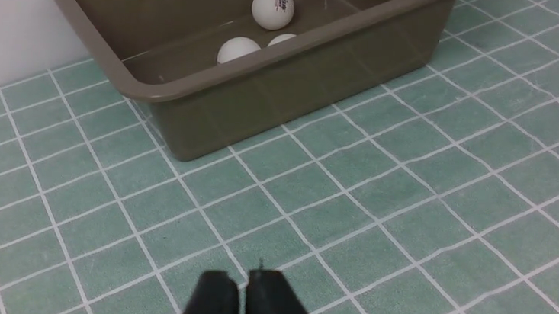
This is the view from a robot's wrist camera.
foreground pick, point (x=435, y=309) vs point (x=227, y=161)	point (x=435, y=309)
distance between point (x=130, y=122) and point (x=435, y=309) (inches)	12
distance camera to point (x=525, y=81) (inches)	23
